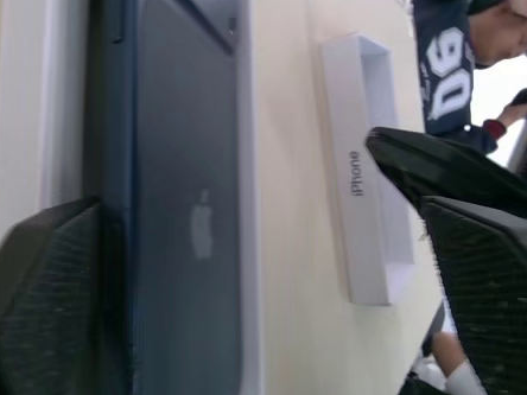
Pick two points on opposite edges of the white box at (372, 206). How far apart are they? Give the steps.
True size ~ 19.1 cm
Edges: (351, 34), (385, 304)
Size in the image = sqrt((385 - 351)**2 + (304 - 34)**2) = 272 px
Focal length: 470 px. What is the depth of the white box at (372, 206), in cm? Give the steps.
Depth = focal length * true size / size in the image = 470 * 19.1 / 272 = 33.0 cm
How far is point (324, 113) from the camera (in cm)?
33.2
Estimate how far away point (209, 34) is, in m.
0.15
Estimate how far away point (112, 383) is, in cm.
9.1
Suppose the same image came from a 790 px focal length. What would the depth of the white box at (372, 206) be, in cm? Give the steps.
Depth = focal length * true size / size in the image = 790 * 19.1 / 272 = 55.5 cm
